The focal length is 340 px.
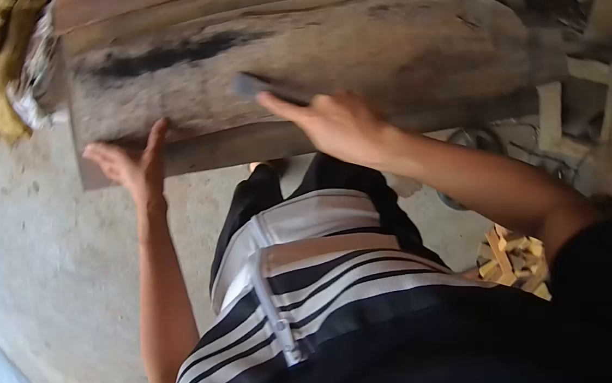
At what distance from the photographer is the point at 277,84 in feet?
1.45

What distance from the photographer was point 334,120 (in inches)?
13.95

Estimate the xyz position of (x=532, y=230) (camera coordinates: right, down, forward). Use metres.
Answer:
(0.223, 0.046, 0.278)

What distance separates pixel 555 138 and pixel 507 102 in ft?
3.55

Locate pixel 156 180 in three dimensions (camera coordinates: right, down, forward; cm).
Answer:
(-19.3, -1.0, 40.4)

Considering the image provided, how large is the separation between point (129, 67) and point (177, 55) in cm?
7.6

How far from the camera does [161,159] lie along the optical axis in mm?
420

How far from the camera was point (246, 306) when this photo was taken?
0.723 feet

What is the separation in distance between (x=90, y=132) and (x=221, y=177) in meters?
0.81

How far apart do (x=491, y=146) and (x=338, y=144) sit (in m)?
1.27

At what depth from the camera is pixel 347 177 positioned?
19.68 inches

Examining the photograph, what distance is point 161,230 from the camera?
0.40 meters

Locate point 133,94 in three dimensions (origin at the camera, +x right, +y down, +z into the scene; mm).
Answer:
(-251, -130, 422)

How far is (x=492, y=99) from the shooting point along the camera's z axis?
1.706 ft

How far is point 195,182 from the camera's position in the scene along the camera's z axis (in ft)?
4.01

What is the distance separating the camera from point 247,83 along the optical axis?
0.44 m
